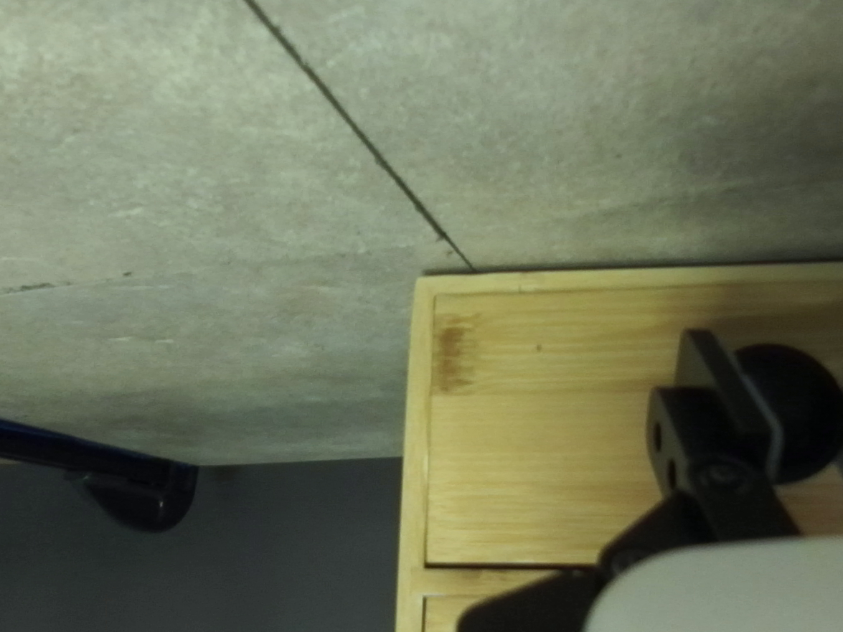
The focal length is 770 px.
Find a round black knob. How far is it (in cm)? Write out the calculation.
Pixel: (800, 400)
Endpoints: (781, 344), (817, 472)
Size in pixels = √((817 - 781)² + (472 - 344)²) = 133 px
Physical size ≈ 2.8 cm
Depth = focal length × physical size / size in pixels = 770 × 2.8 / 133 = 16.2 cm
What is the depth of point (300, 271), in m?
0.214
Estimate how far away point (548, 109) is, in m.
0.141
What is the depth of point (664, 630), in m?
0.073
